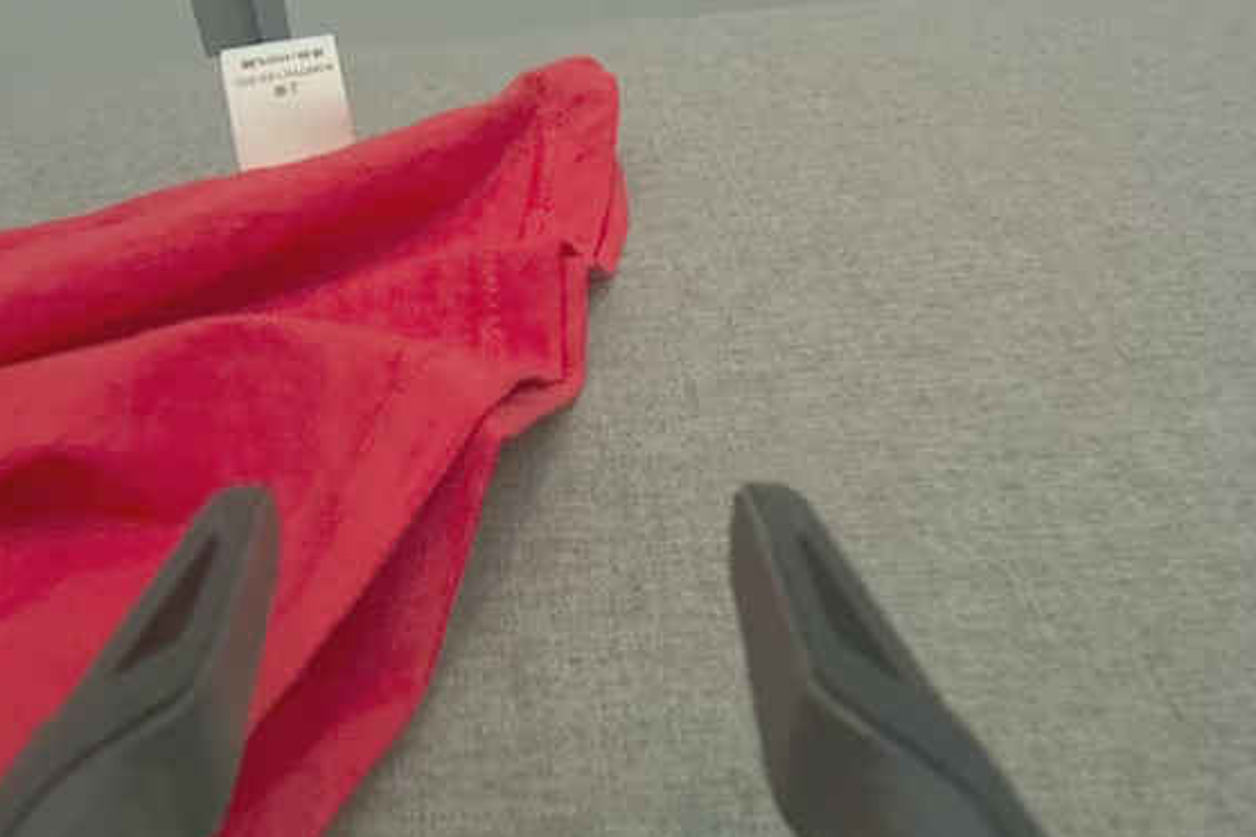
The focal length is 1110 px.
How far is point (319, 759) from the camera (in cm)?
12.8
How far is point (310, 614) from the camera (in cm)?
13.1
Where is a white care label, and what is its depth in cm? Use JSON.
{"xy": [287, 102], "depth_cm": 23.2}
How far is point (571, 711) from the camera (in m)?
0.14
